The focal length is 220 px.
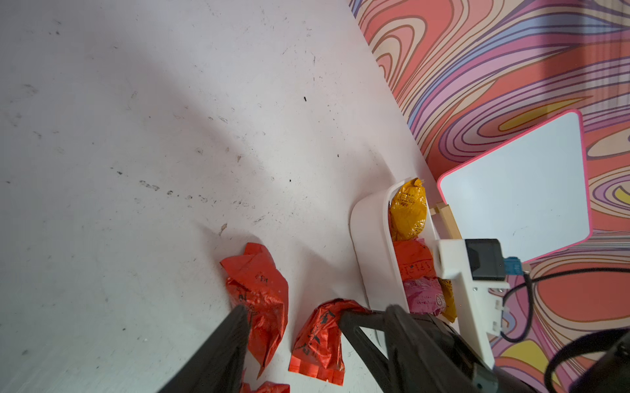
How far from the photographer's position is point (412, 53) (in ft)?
1.608

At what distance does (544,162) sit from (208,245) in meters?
0.646

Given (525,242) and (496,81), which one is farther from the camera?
(525,242)

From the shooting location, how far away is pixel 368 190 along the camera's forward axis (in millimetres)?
374

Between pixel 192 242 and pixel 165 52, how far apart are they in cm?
14.6

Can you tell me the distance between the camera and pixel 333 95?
343mm

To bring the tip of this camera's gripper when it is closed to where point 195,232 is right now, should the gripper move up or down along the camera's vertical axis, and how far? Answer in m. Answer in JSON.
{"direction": "up", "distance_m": 0.022}

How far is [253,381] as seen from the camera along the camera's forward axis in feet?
0.605

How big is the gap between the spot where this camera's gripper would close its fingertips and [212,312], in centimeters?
11.7

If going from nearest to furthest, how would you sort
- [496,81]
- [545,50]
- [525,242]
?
[545,50] → [496,81] → [525,242]

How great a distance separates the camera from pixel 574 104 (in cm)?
46.3

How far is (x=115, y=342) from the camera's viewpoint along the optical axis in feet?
0.431

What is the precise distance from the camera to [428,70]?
50.4 cm

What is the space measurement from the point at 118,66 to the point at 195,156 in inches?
2.86

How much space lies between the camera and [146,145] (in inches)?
6.26

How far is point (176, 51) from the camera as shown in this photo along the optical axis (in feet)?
0.605

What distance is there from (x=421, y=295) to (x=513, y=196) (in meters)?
0.377

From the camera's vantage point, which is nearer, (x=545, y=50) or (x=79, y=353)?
(x=79, y=353)

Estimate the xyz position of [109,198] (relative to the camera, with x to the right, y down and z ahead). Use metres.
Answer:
(-0.132, 0.003, 0.140)

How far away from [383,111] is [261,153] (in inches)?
13.51

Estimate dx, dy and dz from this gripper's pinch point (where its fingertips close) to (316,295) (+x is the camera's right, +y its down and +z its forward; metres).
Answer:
(0.000, 0.058, 0.155)

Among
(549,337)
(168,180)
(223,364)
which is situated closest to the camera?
(223,364)

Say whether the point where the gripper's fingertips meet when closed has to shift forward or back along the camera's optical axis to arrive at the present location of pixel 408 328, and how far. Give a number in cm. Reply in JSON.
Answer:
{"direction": "back", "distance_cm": 1.8}

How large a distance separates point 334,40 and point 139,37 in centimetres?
29.9

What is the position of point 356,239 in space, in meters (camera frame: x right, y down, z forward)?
(0.057, 0.060, 0.307)

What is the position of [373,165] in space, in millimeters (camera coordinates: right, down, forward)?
(105, -48, 401)

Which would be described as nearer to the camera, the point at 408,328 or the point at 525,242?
the point at 408,328
